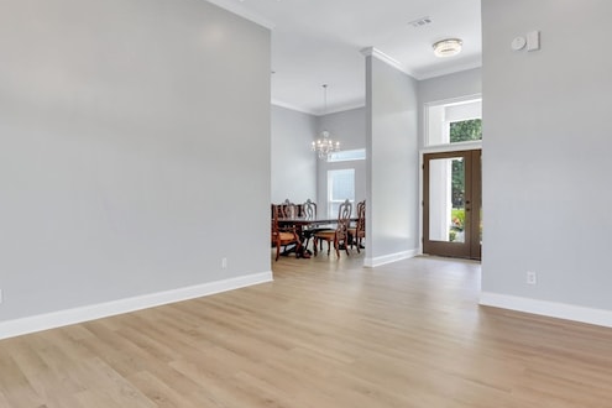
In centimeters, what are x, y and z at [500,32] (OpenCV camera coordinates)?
(203, -181, 407)

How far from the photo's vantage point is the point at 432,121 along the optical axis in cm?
773

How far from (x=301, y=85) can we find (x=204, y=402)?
7.15 m

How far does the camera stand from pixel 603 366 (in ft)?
8.75

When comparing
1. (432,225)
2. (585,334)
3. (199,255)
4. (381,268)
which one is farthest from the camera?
(432,225)

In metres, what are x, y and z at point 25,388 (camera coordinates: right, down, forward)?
(-1.66, 1.09, 2.07)

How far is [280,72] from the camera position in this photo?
7.22 m

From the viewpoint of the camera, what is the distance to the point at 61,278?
10.2ft

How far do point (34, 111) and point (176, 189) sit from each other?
148cm

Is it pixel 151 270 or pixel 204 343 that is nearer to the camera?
pixel 204 343

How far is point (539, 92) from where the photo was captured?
3868mm

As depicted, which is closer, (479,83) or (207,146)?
(207,146)

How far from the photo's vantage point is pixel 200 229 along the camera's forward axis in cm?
423

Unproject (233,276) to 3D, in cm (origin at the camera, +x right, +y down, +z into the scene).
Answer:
(-93, 91, 462)

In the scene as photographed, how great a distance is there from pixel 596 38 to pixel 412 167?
13.5 feet

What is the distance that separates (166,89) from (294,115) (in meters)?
6.30

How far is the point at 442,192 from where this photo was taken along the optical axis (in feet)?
24.9

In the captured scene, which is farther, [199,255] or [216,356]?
[199,255]

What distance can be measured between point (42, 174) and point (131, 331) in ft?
5.05

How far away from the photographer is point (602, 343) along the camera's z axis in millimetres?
3115

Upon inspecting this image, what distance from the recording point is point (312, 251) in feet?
27.1

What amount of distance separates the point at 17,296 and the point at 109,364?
46.1 inches

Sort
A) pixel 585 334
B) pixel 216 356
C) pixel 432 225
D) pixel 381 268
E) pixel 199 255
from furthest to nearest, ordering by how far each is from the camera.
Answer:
1. pixel 432 225
2. pixel 381 268
3. pixel 199 255
4. pixel 585 334
5. pixel 216 356
